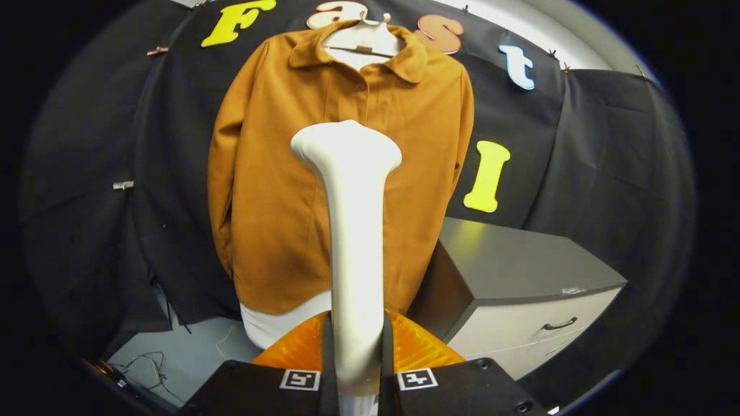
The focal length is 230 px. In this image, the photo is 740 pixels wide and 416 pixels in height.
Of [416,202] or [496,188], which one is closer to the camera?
[416,202]

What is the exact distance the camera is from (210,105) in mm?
618

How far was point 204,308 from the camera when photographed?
3.198ft

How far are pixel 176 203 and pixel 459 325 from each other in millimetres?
1033

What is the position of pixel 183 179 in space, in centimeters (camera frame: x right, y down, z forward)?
(-71.5, -13.4, 68.7)

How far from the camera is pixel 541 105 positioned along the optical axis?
76.3 cm

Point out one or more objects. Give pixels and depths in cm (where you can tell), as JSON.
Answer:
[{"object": "white hanger", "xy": [364, 37]}, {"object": "orange-brown shirt", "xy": [276, 183], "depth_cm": 34.8}, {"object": "garment steamer", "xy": [355, 246], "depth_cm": 12.1}, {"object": "grey cabinet", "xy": [526, 282], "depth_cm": 27.4}]

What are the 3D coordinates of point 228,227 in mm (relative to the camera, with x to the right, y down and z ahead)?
(-262, 41, 378)

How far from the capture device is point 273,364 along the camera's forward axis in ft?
0.23

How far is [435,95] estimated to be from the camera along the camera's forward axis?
13.58 inches

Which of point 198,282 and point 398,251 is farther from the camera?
point 198,282

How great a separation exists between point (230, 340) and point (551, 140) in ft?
7.10

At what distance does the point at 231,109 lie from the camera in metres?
0.30

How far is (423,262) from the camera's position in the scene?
38.8 cm

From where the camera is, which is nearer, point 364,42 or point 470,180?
point 364,42

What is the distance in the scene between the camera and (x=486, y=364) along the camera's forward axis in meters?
0.06

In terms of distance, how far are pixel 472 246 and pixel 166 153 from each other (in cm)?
106.7

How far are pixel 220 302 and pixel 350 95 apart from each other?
4.135ft
